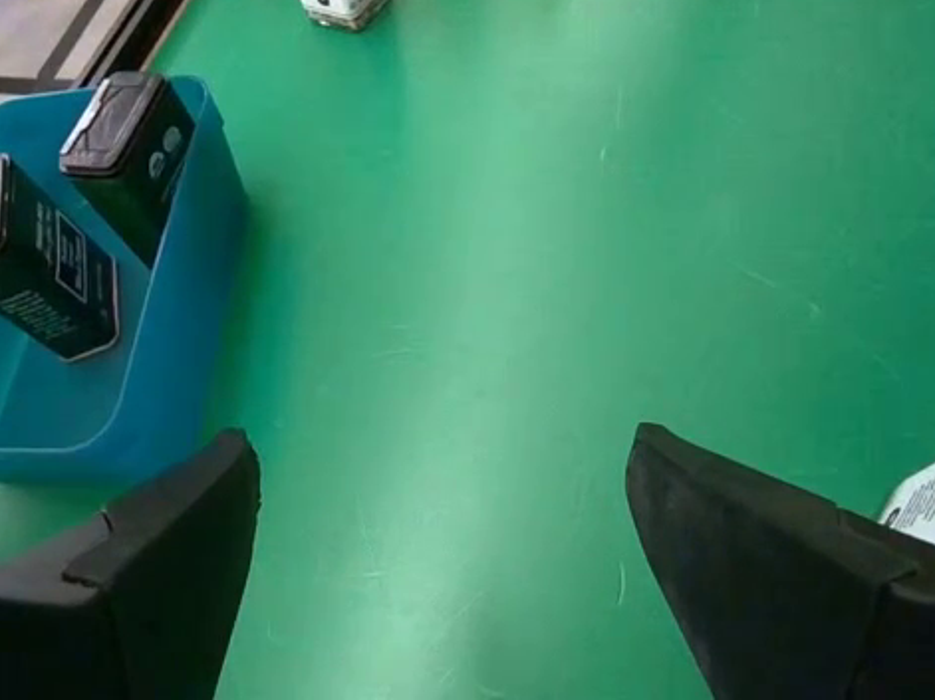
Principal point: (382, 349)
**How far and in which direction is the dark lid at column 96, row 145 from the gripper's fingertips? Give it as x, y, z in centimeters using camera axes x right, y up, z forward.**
(-12.9, 10.4, 15.5)

